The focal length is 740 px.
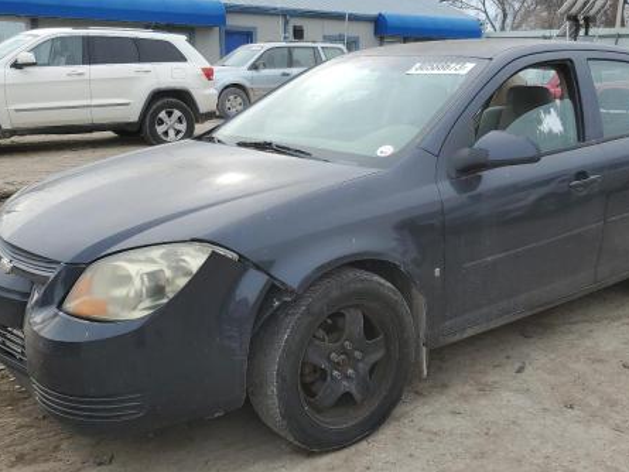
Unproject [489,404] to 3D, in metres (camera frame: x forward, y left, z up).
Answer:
(3.30, -0.80, -0.77)

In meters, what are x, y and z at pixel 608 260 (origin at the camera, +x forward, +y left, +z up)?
(3.94, -1.61, -0.14)

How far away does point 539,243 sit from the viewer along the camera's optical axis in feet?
11.5

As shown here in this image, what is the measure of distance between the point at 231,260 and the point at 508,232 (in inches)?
55.8

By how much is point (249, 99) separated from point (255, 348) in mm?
13189

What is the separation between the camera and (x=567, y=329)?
4172 mm

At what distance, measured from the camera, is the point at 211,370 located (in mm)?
2573

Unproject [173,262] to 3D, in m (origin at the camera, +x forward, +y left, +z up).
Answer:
(2.54, 0.48, -0.09)

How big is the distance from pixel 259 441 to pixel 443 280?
1026 millimetres

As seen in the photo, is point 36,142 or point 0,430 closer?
point 0,430

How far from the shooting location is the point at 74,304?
251 cm

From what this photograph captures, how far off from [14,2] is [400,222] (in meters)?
20.6

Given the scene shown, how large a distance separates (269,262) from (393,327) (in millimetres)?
651

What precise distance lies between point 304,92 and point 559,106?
1.36 meters

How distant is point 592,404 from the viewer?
3285 mm

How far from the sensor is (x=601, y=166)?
12.4 feet

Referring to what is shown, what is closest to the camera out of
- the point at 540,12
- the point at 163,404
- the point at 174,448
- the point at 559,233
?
the point at 163,404

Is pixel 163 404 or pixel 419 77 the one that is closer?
pixel 163 404

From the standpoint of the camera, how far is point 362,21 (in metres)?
28.8

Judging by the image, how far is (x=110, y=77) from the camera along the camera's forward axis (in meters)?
11.2

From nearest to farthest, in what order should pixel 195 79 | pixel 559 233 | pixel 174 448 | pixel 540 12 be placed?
pixel 174 448
pixel 559 233
pixel 195 79
pixel 540 12

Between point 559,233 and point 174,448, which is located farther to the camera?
point 559,233

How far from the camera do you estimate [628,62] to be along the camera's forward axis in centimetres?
428
